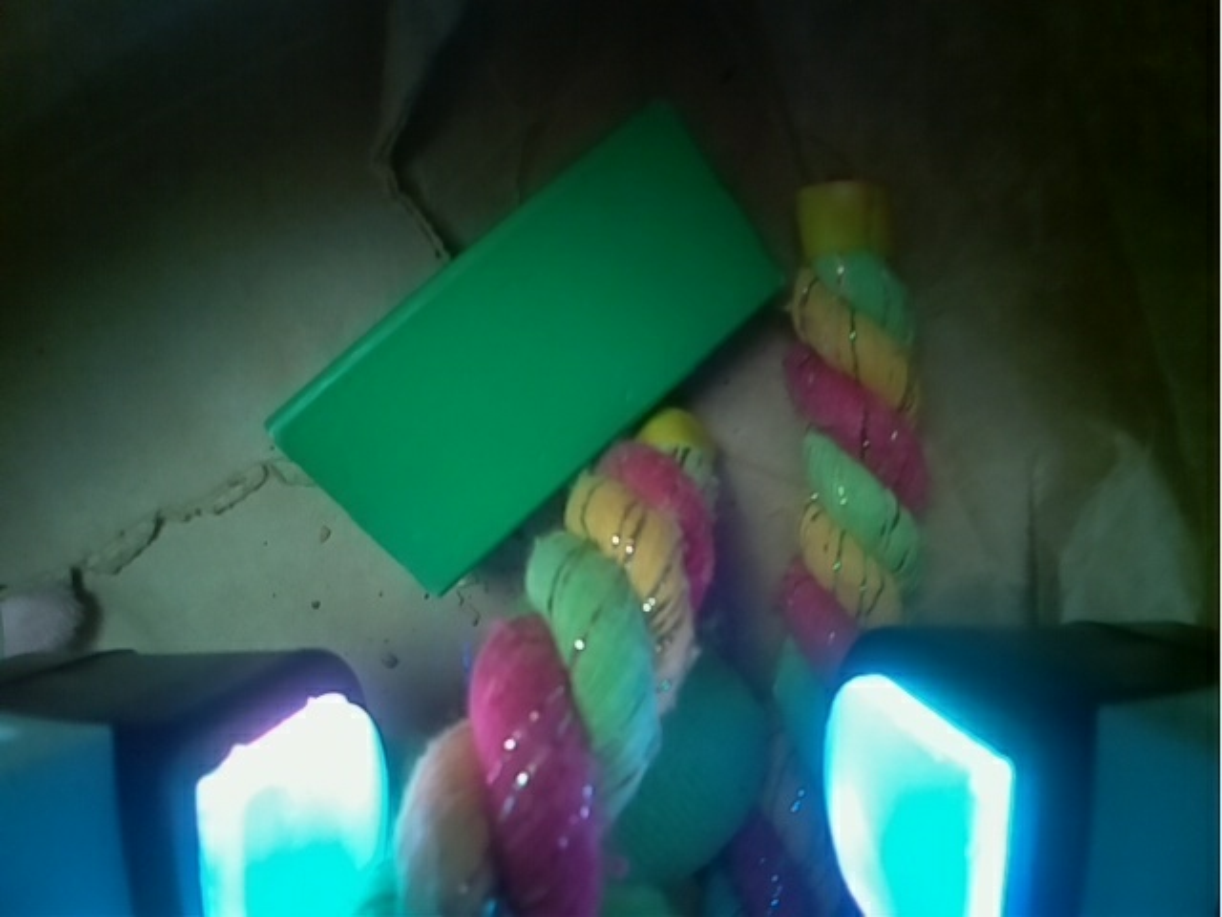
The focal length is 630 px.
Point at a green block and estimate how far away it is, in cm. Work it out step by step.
Location: (537, 344)
Endpoints: (348, 512), (722, 188)
Span in the image = √((722 − 348)² + (512 − 188)²) = 495 px
Actual span ≈ 6.1 cm
Distance = focal length × actual span / span in the image = 630 × 6.1 / 495 = 7.8 cm
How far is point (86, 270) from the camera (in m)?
0.097
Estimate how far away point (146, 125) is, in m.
0.095
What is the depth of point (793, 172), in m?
0.091
